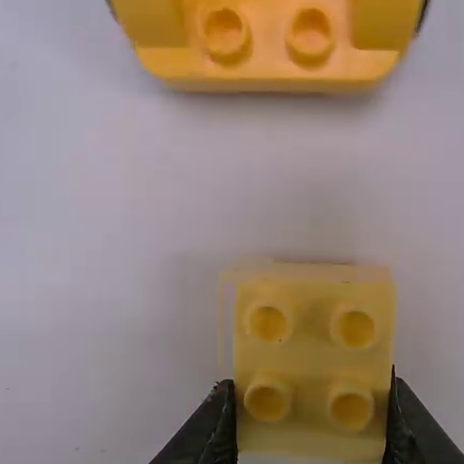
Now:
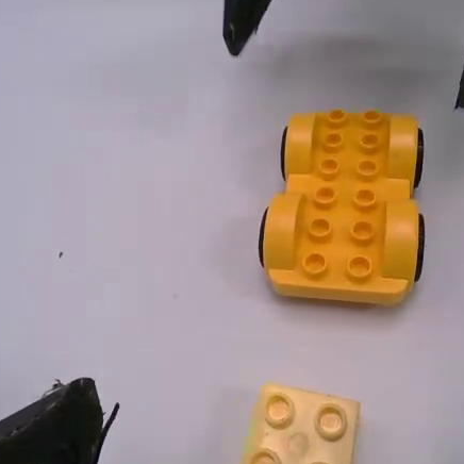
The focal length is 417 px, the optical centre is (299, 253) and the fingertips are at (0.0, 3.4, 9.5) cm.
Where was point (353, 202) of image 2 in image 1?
out of view
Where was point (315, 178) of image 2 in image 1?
out of view
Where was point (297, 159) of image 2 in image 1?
out of view
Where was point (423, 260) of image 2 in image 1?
[428, 7]
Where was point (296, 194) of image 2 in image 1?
out of view
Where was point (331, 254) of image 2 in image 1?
[253, 8]
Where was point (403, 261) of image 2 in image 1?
[394, 12]
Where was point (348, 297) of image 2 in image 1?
[293, 87]
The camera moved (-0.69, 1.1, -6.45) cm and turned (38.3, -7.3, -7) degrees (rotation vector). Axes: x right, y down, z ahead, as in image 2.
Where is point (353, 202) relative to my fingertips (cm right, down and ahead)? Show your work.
In image 1: out of view, so can't triangulate
Depth ≈ 16.8 cm
Right of the camera = (x − centre x) × depth ÷ focal length = (353 − 299) × 16.8 ÷ 417 = 2.2 cm
Down from the camera = (y − centre y) × depth ÷ focal length = (202 − 253) × 16.8 ÷ 417 = -2.1 cm
From the fingertips = (right, down, depth) − fingertips = (2.2, -2.1, 16.8) − (0.0, 3.4, 9.5) = (2.2, -5.5, 7.3) cm
If I closed now, would that point be between the fingertips? no
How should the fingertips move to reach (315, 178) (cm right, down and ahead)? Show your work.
In image 1: out of view, so can't triangulate
Depth ≈ 17.7 cm
Right of the camera = (x − centre x) × depth ÷ focal length = (315 − 299) × 17.7 ÷ 417 = 0.7 cm
Down from the camera = (y − centre y) × depth ÷ focal length = (178 − 253) × 17.7 ÷ 417 = -3.2 cm
From the fingertips = (right, down, depth) − fingertips = (0.7, -3.2, 17.7) − (0.0, 3.4, 9.5) = (0.7, -6.6, 8.2) cm
If I closed now, would that point be between the fingertips? no
